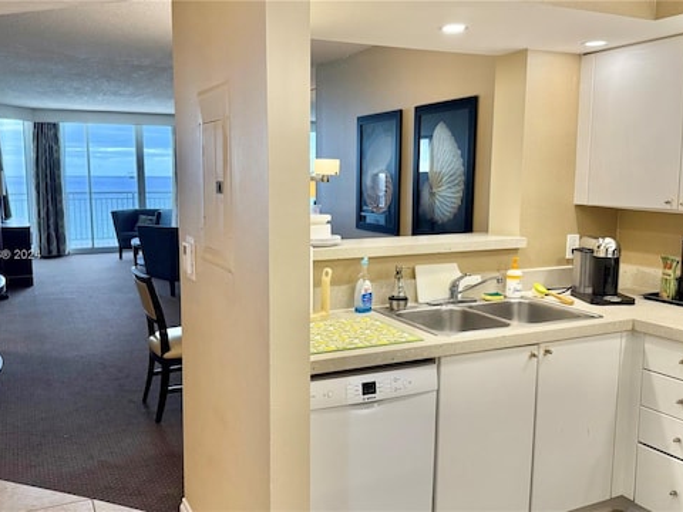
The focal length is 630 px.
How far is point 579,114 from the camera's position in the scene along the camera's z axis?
3.24 m

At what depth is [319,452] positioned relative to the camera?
2059 mm

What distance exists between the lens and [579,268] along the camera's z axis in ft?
10.4

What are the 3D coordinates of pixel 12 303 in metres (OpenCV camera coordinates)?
(-3.55, 0.51, 6.60)

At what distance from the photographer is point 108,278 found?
8278 millimetres

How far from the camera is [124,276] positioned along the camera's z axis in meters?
8.40

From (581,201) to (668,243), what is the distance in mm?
460

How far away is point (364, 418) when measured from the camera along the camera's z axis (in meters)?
2.14

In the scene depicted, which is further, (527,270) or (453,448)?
(527,270)

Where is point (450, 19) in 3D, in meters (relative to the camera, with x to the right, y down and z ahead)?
(0.43, -0.94, 2.51)

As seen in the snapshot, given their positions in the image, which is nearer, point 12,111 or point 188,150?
point 188,150

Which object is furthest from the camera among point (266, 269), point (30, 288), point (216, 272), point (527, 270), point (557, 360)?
point (30, 288)

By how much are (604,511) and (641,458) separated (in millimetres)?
307

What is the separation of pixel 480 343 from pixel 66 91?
7.27 meters

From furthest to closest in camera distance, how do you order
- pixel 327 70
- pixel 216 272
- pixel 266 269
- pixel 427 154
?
pixel 327 70, pixel 427 154, pixel 216 272, pixel 266 269

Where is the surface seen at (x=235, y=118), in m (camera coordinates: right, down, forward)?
(-0.31, -0.40, 1.81)

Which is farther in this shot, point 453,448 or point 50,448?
point 50,448

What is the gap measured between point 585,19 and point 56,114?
31.1ft

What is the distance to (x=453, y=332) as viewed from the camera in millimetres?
2577

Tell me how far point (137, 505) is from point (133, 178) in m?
9.05

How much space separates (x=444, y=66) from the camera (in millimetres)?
4007

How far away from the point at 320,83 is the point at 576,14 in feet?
11.0

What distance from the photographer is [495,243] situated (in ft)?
10.1
